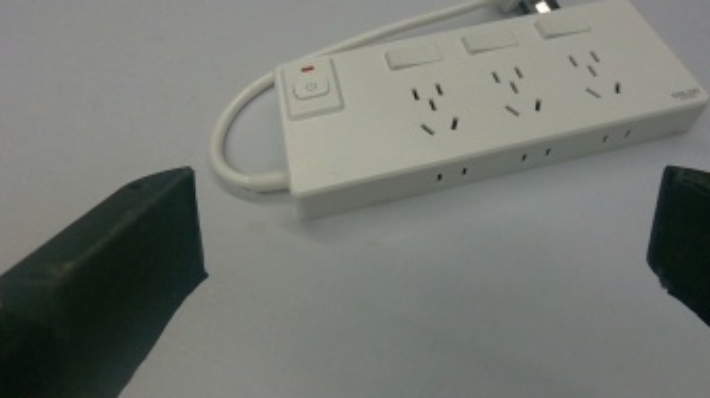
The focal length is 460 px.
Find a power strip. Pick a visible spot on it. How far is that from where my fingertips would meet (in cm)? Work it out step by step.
Where the fingertips would meet: pixel (416, 179), depth ≈ 11.2 cm
Power strip: pixel (419, 115), depth ≈ 23.2 cm
Forward = object depth - fingertip depth = 23.2 - 11.2 = 12.0 cm
Right of the fingertips ≈ 1.1 cm
Down from the fingertips ≈ -2.5 cm
Distance = sqrt(forward^2 + right^2 + down^2) = sqrt(12.0^2 + 1.1^2 + (-2.5)^2) = 12.3 cm
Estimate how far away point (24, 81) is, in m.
0.294
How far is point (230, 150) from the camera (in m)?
0.255
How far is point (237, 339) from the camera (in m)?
0.197
